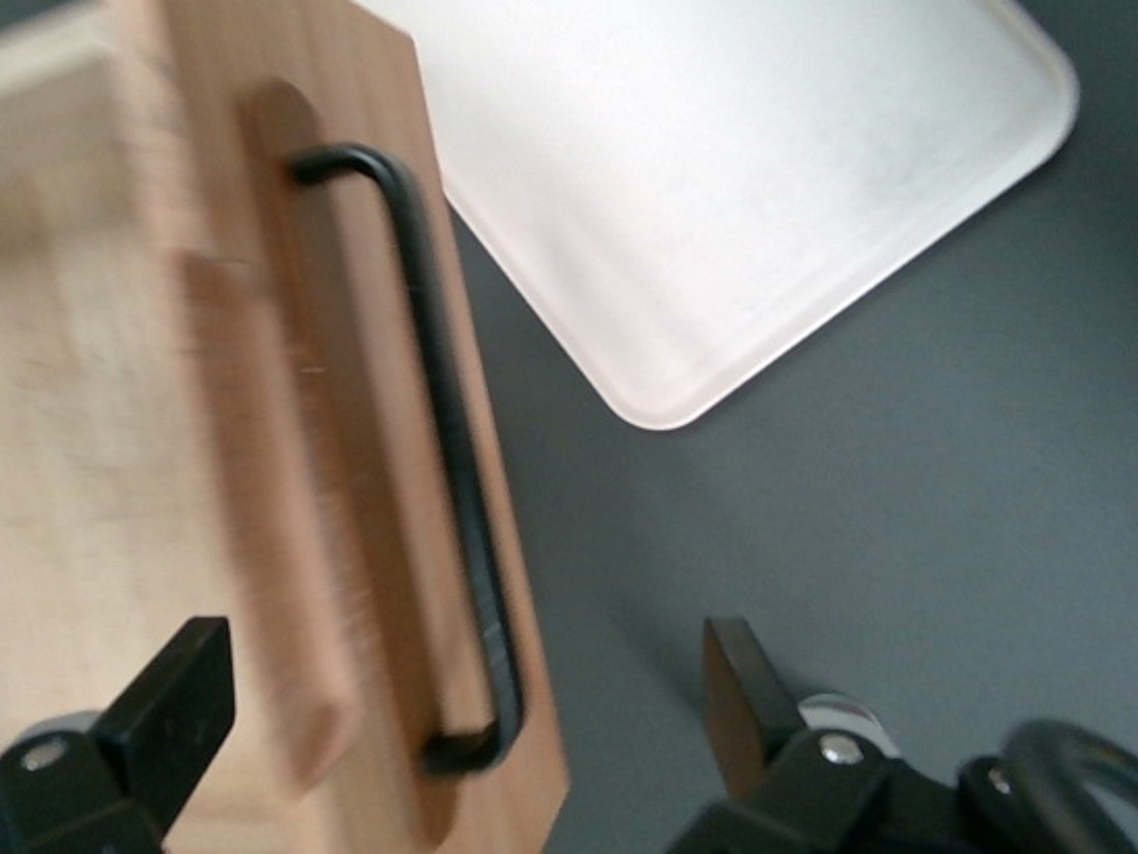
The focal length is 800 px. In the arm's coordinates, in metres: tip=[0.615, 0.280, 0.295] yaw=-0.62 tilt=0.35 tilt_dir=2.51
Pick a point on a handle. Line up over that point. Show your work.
Handle: pixel (470, 751)
Going straight down, the gripper lands at: (690, 380)
Error right in the picture: about -0.016 m
Error up in the picture: about -0.055 m
Picture right, in the arm's axes = (cos(yaw), sin(yaw)) = (cos(-0.62), sin(-0.62)) = (0.814, -0.581)
Picture up, in the arm's axes = (-sin(yaw), cos(yaw)) = (0.581, 0.814)
Move = error right * picture right + error up * picture up = -0.016 * (0.814, -0.581) + (-0.055) * (0.581, 0.814) = (-0.045, -0.035) m
Target = tip + move = (0.615, 0.280) + (-0.045, -0.035) = (0.570, 0.245) m
Length of the move = sqrt((-0.045)^2 + (-0.035)^2) = 0.057 m
Lined up already (within 0.02 m)? 0.057 >= 0.02, so no
